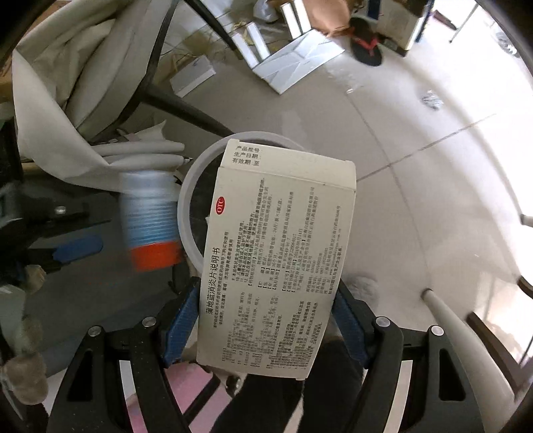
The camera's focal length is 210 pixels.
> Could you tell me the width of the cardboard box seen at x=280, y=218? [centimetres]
Probably around 7.2 centimetres.
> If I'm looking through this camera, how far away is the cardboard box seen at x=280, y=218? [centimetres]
I'd estimate 10.1 centimetres.
